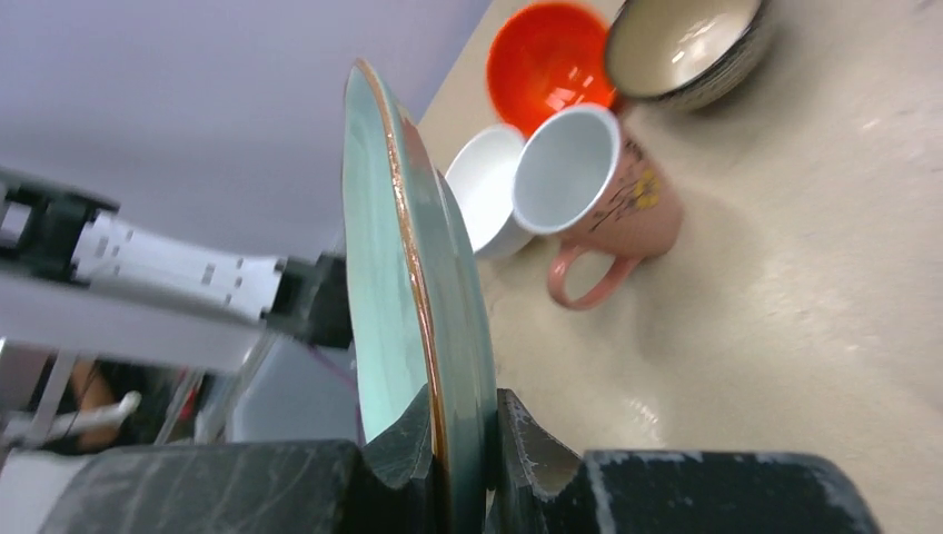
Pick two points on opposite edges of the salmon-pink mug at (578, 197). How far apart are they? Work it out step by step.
Actual size ≈ 11.2 cm
Endpoints: (532, 137), (633, 268)
Apparent size = √((633 − 532)² + (268 − 137)²) = 165 px
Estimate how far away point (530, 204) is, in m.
0.315
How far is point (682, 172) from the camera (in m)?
0.344
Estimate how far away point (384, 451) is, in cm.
8.5
